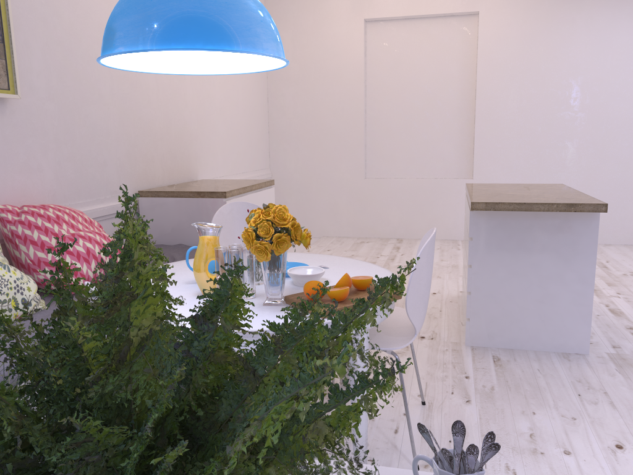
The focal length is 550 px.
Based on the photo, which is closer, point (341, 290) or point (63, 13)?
point (341, 290)

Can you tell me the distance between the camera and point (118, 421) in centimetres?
41

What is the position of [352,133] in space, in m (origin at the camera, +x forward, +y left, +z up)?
(6.36, -0.42, 1.20)

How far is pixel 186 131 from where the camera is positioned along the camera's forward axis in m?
4.56

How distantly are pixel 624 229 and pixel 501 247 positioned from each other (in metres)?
3.66

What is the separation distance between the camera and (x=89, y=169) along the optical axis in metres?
3.35

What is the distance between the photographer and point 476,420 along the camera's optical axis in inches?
91.3

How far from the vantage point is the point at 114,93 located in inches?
140

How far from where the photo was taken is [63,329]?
38 cm

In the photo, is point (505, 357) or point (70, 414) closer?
point (70, 414)

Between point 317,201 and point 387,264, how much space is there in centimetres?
173

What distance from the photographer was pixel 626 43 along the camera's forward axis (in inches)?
219

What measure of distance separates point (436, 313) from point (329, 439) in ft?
11.1

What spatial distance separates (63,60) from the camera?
3096 millimetres

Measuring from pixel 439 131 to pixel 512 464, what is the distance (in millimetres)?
4773

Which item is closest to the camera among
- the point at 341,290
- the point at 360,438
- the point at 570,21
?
the point at 341,290

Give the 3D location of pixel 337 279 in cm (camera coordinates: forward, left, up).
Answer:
(218, -8, -17)

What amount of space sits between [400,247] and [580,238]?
10.1 ft

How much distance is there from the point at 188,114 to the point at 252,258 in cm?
301

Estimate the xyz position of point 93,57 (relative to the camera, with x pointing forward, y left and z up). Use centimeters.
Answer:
(335, 137, 110)

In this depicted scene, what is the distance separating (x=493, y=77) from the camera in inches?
232

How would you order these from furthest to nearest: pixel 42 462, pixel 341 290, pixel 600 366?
pixel 600 366
pixel 341 290
pixel 42 462

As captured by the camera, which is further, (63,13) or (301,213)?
(301,213)
